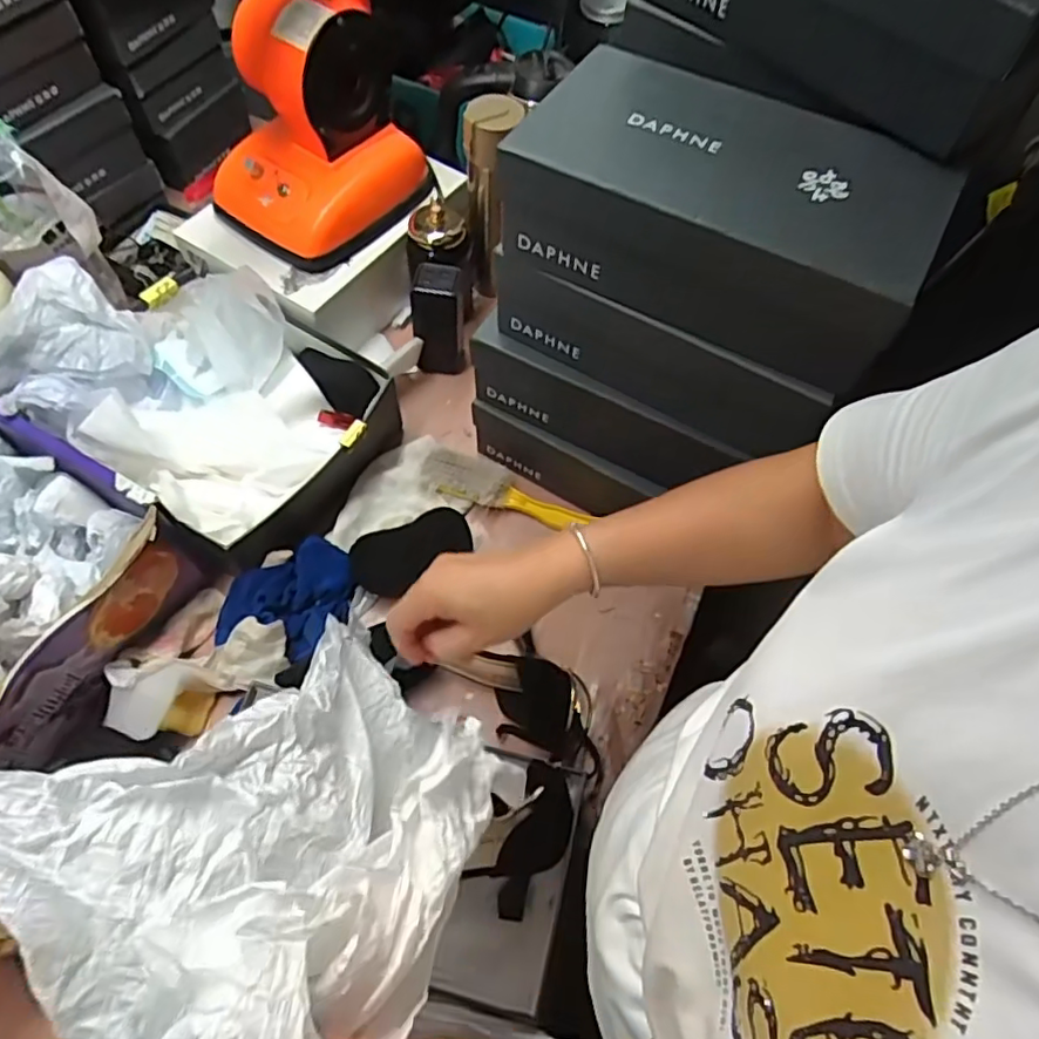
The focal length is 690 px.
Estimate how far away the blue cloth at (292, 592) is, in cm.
69.3
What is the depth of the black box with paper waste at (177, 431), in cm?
73.1
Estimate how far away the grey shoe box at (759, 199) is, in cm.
52.0
